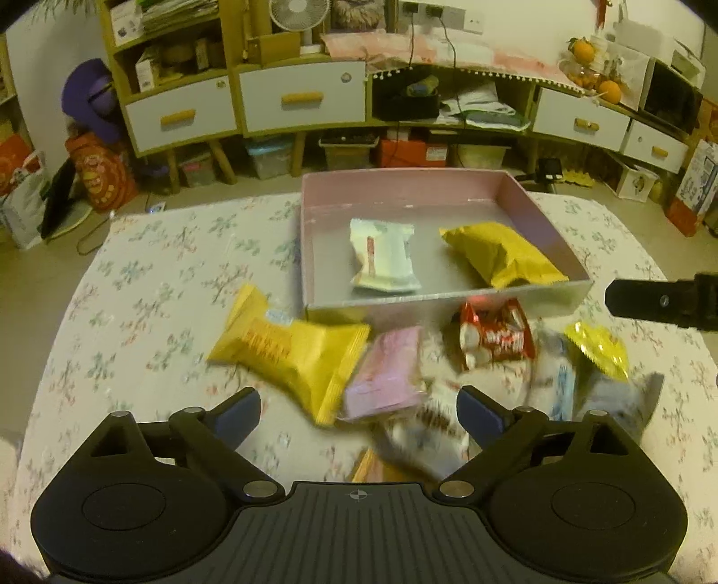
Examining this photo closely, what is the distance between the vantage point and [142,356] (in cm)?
26.2

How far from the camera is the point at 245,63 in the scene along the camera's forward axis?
76.8cm

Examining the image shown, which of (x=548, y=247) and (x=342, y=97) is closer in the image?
(x=548, y=247)

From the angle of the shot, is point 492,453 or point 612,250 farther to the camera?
point 612,250

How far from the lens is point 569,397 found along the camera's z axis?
0.671 ft

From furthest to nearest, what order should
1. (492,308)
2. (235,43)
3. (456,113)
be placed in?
(456,113) → (235,43) → (492,308)

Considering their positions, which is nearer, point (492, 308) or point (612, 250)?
point (492, 308)

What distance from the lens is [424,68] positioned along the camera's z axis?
79.2cm

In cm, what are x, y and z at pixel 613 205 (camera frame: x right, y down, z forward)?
(107.0, -44.7, 106.8)

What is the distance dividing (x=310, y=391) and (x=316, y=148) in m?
1.07

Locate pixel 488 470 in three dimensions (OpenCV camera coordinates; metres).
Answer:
(0.029, 0.036, 0.066)

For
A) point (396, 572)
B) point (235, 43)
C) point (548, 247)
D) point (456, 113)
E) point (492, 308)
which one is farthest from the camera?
point (456, 113)

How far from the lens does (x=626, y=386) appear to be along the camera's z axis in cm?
17.5

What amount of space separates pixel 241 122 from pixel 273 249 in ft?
2.58

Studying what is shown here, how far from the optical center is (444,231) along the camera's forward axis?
331 mm

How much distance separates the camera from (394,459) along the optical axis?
8.11 inches

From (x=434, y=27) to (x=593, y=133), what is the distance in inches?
27.75

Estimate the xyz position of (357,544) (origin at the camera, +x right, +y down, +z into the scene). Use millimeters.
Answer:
(-1, 39, 47)

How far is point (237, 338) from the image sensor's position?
0.23 meters

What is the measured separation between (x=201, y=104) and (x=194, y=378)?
3.094 ft

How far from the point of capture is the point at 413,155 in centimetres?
103.3

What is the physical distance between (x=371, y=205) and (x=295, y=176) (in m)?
0.80

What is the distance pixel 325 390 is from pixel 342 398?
0.01 metres
